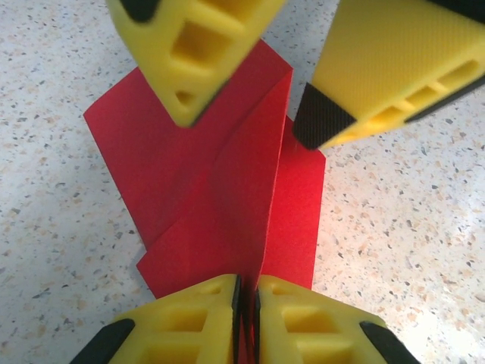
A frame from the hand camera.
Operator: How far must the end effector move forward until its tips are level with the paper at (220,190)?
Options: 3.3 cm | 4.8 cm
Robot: 4.8 cm
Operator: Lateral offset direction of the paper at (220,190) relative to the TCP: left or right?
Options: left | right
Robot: left
